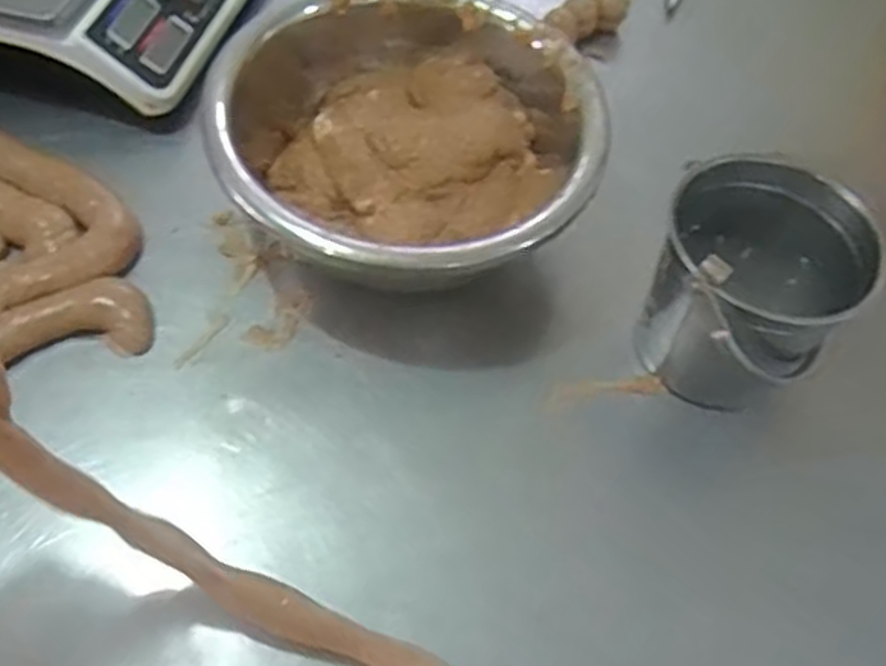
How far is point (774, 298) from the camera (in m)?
0.539
